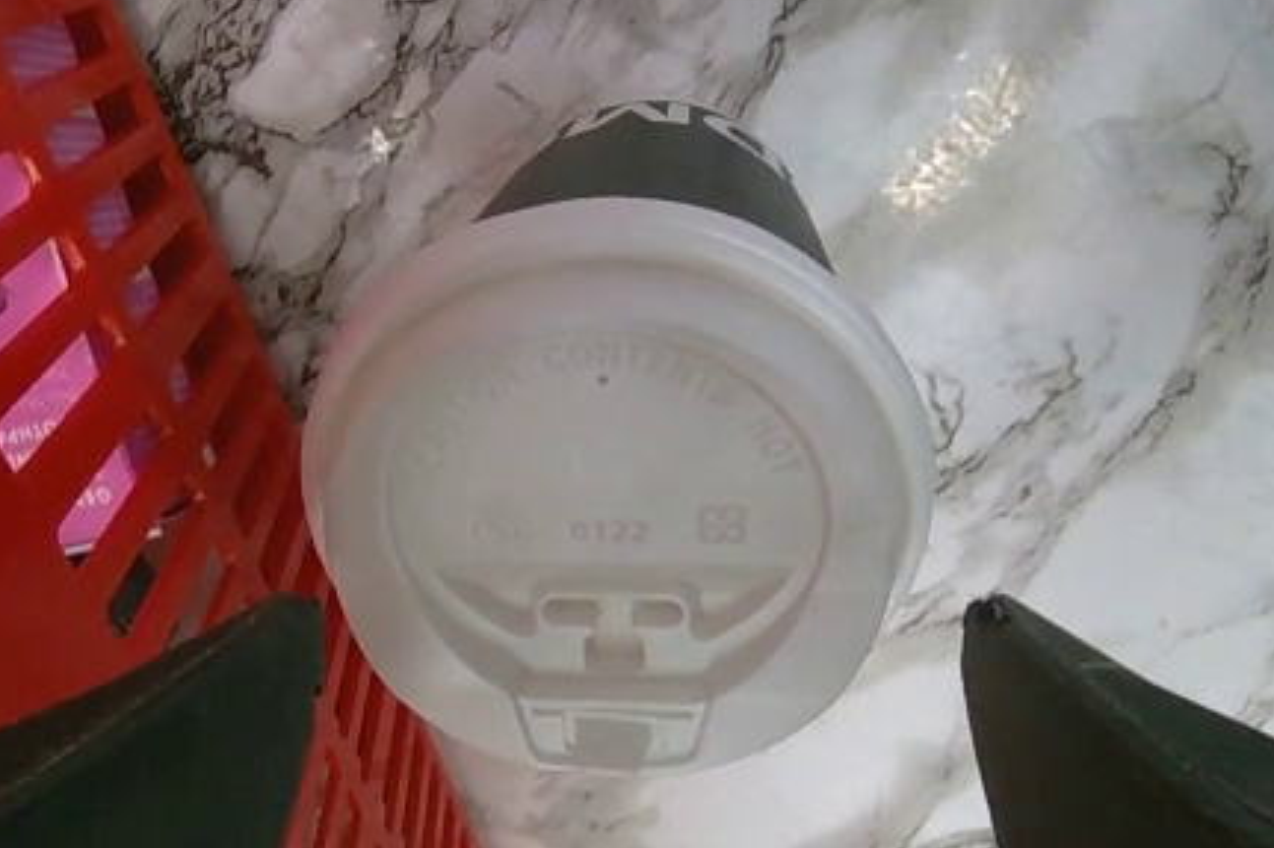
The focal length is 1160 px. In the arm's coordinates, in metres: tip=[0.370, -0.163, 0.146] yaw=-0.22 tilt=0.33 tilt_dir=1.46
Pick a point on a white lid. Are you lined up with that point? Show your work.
White lid: at (625, 465)
Where the gripper would land: (644, 555)
Offset right in the image ≈ -0.002 m
Offset up in the image ≈ 0.014 m
Image right, in the arm's axes = (cos(yaw), sin(yaw)) = (cos(-0.22), sin(-0.22)) = (0.976, -0.218)
Image up, in the arm's axes = (-sin(yaw), cos(yaw)) = (0.218, 0.976)
Move = offset right · image right + offset up · image up = -0.002 · (0.976, -0.218) + 0.014 · (0.218, 0.976) = (0.001, 0.014) m
New position = tip + move = (0.370, -0.163) + (0.001, 0.014) = (0.371, -0.149) m
Length of the move = √(0.001² + 0.014²) = 0.014 m
Lined up (within 0.02 m)? 0.014 < 0.02, so yes
